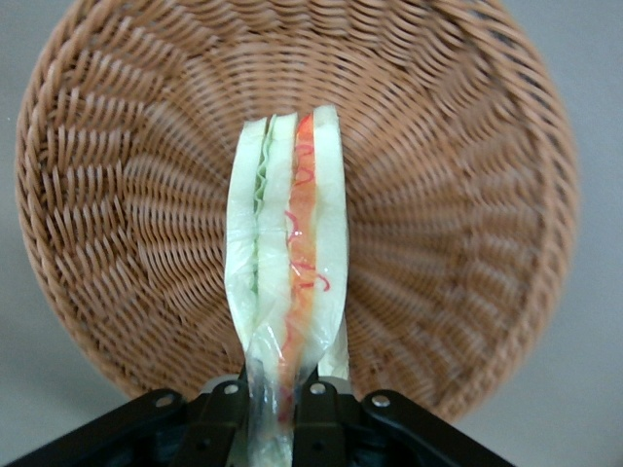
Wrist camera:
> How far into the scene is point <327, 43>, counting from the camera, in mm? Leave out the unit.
206
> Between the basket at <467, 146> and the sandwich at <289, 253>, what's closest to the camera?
sandwich
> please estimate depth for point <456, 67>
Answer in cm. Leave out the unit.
18.2
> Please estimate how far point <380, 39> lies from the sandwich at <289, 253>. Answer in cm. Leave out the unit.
12.7
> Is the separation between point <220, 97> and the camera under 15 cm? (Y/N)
N
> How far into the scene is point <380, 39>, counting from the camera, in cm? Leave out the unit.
19.6
